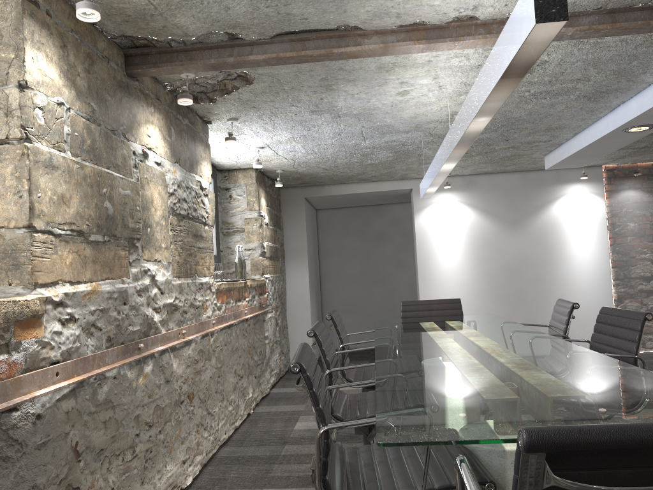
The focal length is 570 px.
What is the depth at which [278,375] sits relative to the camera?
5800mm

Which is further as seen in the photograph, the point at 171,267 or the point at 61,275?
the point at 171,267

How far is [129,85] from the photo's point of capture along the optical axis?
2585mm

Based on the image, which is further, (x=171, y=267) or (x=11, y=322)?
(x=171, y=267)

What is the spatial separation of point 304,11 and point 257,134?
1.98 meters

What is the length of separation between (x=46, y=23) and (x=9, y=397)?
1.23 metres

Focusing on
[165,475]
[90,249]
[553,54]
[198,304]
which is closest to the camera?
[90,249]

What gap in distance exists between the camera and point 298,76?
3.03 meters

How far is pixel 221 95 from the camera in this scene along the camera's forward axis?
328 cm

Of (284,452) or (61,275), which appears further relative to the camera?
(284,452)

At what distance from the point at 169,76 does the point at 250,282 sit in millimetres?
2165

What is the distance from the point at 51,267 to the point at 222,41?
1.28m

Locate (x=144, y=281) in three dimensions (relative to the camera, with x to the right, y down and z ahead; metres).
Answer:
(-0.83, 0.16, 2.58)

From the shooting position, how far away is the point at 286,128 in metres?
4.08

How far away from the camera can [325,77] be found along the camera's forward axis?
307cm

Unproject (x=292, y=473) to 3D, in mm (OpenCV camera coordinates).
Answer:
(-189, 1261, 3129)

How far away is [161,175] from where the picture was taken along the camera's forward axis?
291 centimetres

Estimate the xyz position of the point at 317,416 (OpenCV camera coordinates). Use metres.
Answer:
(-0.03, 0.51, 1.67)

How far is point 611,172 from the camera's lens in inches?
248

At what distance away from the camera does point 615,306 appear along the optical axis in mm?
6383

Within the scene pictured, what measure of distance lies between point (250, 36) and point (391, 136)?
2.18 m

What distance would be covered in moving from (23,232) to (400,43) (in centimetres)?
168

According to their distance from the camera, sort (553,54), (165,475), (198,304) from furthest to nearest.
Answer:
(198,304) → (553,54) → (165,475)
